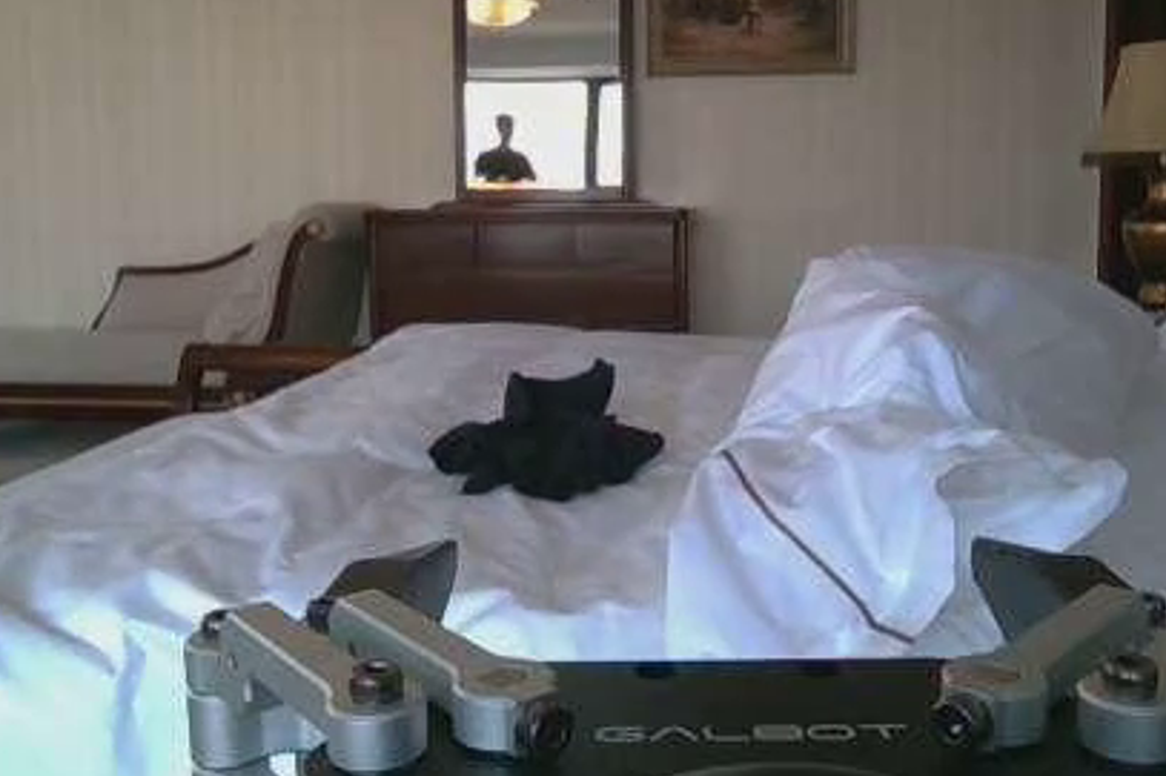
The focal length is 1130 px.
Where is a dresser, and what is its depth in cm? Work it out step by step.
Position in the image: (451, 262)
Edges: (371, 268), (686, 265)
Size in the image = √((686 - 371)² + (268 - 265)²) = 315 px
Real size ≈ 111.9 cm
Depth = focal length · real size / size in the image = 1130 · 111.9 / 315 = 401.4 cm
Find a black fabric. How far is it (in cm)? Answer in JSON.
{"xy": [557, 445], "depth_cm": 121.9}
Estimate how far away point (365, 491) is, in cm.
114.3
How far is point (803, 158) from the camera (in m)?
4.35
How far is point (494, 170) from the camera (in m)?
4.40
